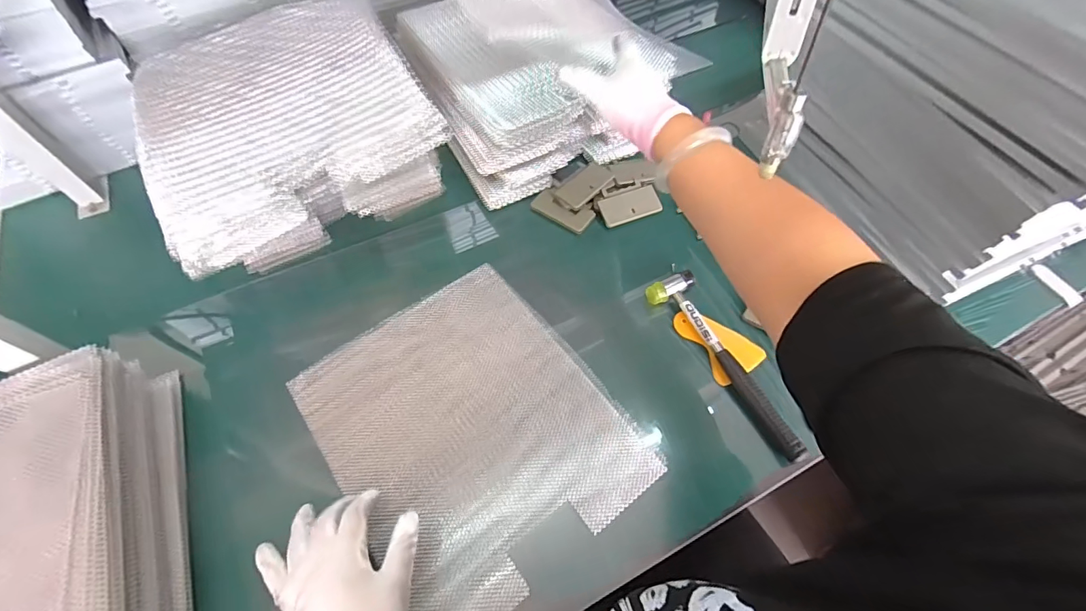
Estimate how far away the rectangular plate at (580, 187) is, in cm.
65.9
